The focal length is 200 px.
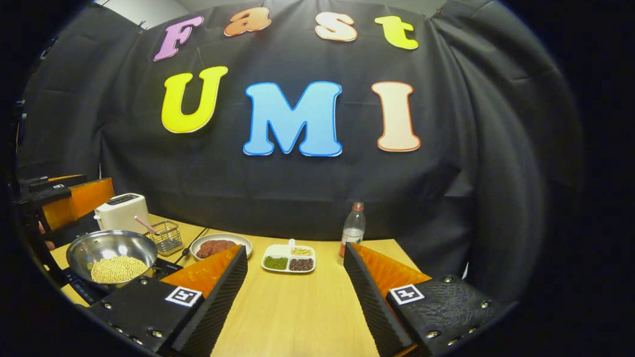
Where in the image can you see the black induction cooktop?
[81, 291]

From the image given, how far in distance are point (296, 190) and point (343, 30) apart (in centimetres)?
80.7

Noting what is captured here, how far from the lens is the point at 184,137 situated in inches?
25.25

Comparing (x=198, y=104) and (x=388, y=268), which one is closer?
(x=388, y=268)

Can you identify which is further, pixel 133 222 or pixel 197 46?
pixel 197 46

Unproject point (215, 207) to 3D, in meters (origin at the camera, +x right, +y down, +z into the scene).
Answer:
(-0.402, 0.137, 0.692)

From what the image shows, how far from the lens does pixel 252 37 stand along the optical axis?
1.957ft

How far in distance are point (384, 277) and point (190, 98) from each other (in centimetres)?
88.9

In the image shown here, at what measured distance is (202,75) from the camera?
597 millimetres

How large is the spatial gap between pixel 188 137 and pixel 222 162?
0.20m

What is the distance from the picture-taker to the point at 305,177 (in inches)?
26.77

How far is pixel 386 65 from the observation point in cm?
62.5

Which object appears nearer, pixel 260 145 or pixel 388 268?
pixel 388 268

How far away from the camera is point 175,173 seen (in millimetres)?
660

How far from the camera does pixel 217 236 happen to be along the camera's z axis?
609mm

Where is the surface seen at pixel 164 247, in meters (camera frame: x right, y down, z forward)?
(-0.481, 0.268, 0.447)

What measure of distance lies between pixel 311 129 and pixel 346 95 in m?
0.20

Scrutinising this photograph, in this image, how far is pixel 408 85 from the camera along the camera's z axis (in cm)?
62.9
